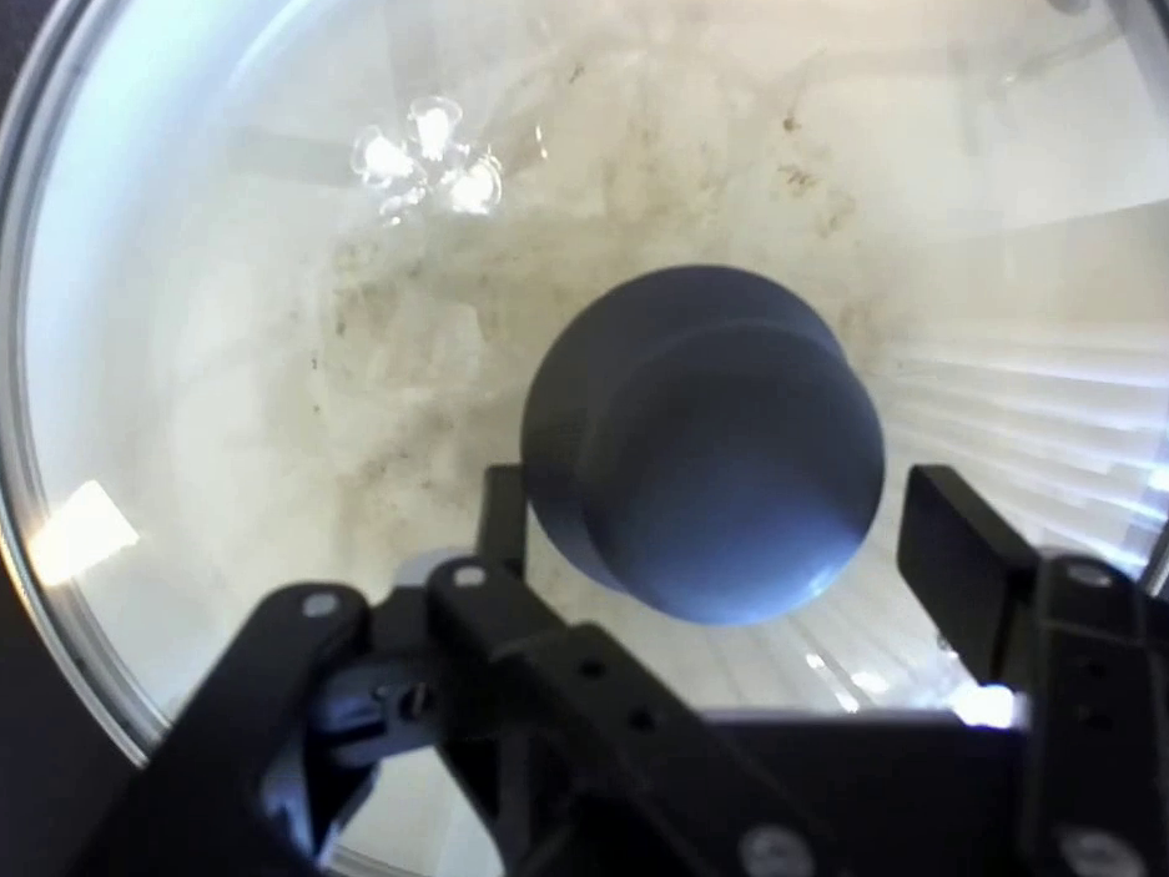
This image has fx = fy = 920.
Q1. Please work out how wide the dark knob is. Use centimeters. Roughly is fine. Answer in JSON.
A1. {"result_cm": 6}

Q2. Camera distance of the dark knob in centimeters? Roughly is fine. Answer in JSON.
A2. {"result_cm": 15}

